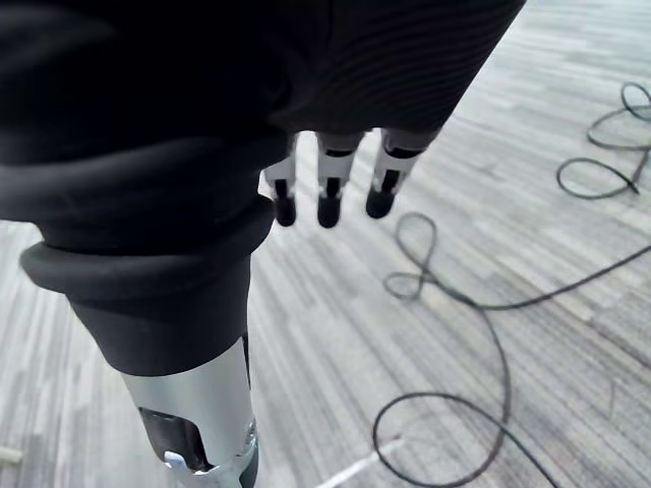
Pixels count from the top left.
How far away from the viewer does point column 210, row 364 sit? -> Estimated at 7.1 cm.
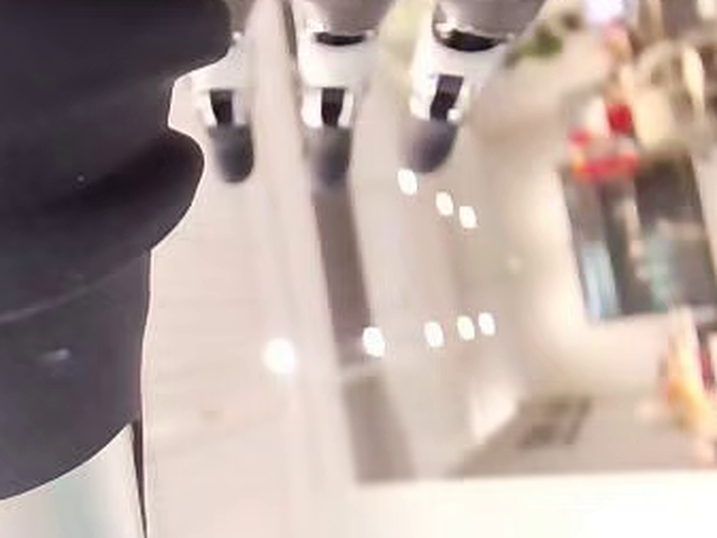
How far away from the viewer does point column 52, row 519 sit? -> Estimated at 6.5 cm.
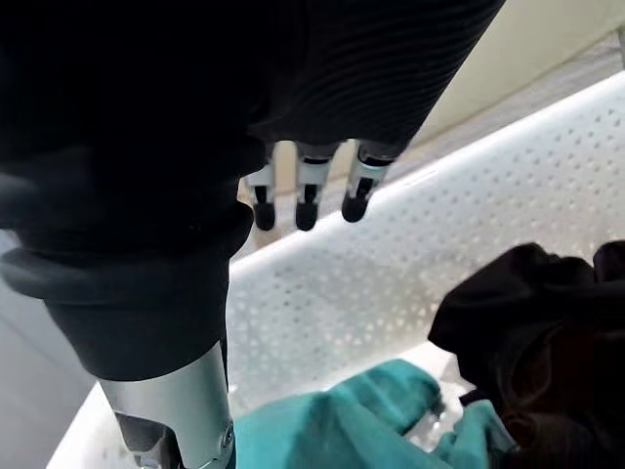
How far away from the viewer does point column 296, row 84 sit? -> Estimated at 5.9 cm.
